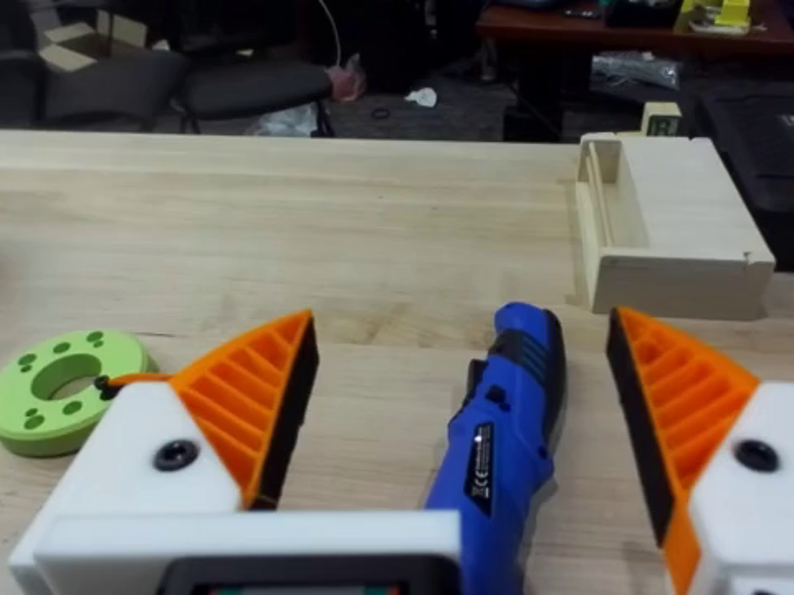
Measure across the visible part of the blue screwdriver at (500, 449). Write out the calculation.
True size ≈ 5.4 cm
Opposite edges: (447, 436), (553, 463)
Size in pixels = √((553 - 447)² + (463 - 436)²) = 109 px
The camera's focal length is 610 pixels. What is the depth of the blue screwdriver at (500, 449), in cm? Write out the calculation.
Depth = focal length × true size / size in pixels = 610 × 5.4 / 109 = 30.2 cm
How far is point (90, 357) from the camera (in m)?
0.376
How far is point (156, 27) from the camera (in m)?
2.907
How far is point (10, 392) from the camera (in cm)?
35.1
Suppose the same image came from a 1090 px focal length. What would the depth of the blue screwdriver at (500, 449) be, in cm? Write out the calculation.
Depth = focal length × true size / size in pixels = 1090 × 5.4 / 109 = 54.0 cm
